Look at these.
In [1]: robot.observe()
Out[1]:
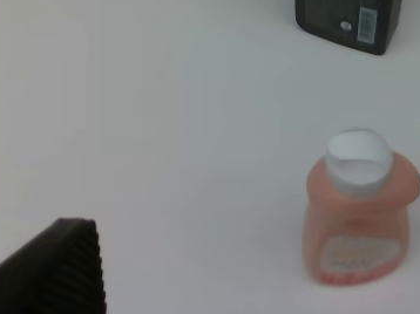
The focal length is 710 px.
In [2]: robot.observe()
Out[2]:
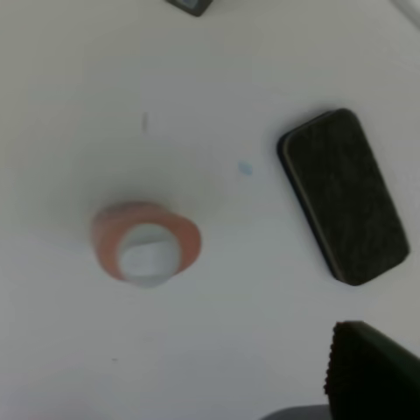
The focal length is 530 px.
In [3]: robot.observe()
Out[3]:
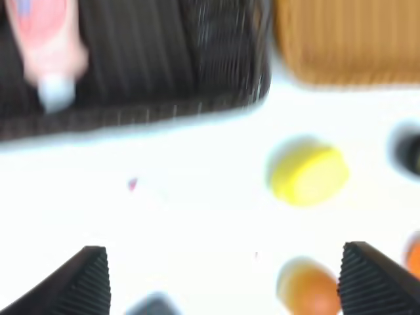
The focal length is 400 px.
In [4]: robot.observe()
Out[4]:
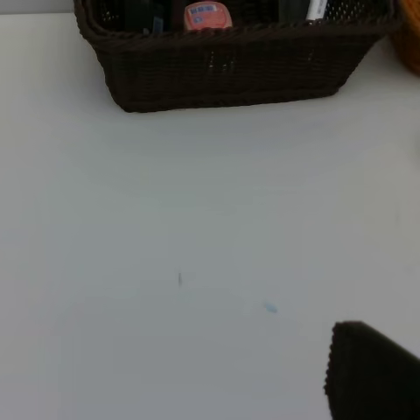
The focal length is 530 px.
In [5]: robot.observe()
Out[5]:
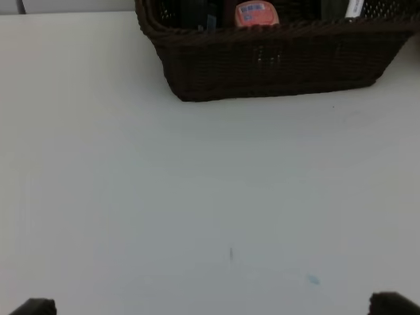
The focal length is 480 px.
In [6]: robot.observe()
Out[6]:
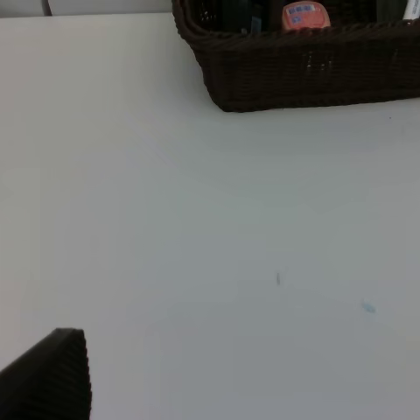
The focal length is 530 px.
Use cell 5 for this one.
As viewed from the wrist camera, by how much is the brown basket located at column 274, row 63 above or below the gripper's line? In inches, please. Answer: up 1.0 inches
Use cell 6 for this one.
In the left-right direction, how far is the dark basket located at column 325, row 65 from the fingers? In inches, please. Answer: right 2.0 inches
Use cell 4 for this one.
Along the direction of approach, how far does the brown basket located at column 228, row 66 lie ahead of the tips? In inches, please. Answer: about 10.1 inches
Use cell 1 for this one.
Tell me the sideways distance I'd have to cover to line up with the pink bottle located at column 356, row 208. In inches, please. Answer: right 0.8 inches
